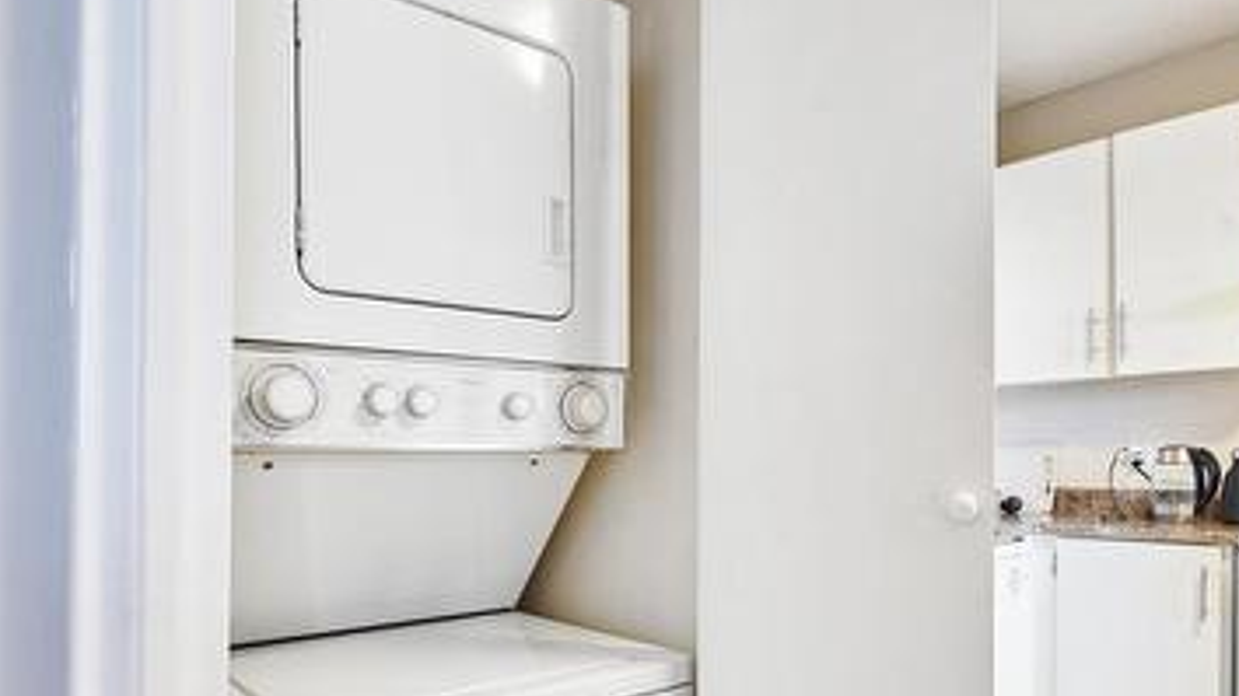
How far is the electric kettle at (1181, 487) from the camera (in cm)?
296.3
